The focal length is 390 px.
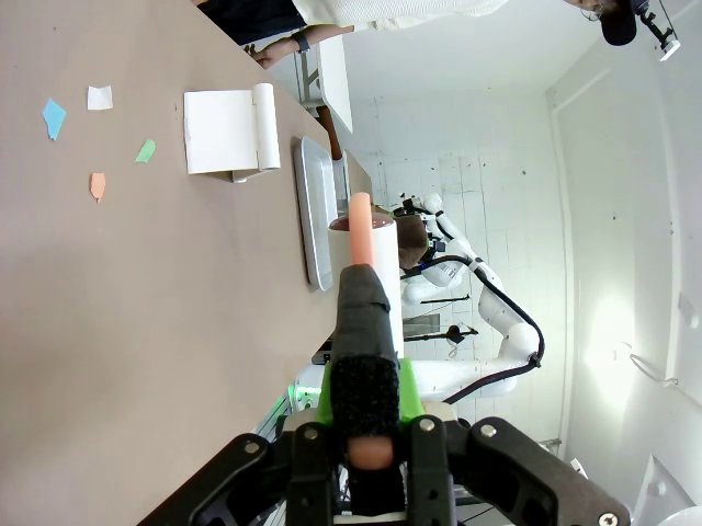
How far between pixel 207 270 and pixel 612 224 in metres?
3.045

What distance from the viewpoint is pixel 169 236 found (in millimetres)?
383

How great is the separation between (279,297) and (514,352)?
717 millimetres

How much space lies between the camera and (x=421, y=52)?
9.812 feet

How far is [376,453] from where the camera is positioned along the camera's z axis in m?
0.104

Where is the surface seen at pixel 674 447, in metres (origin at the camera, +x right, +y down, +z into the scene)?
(1.954, 1.018, 1.743)

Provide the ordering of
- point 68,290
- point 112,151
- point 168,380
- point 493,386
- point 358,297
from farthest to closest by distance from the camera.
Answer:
1. point 493,386
2. point 168,380
3. point 112,151
4. point 68,290
5. point 358,297

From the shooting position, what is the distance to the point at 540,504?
7.8 cm

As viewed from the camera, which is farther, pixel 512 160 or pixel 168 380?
pixel 512 160

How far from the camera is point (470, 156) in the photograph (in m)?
3.881

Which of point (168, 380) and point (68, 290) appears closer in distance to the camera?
point (68, 290)

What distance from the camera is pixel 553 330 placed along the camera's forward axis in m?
3.824

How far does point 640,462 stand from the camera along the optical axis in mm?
2148

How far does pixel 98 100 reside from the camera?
0.867ft

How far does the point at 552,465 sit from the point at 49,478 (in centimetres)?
29.9

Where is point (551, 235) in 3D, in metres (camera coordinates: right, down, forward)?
(1.977, -0.496, 3.725)

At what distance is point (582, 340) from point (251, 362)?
3.643m

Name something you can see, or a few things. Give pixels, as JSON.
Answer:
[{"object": "lint roller", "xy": [370, 250]}]
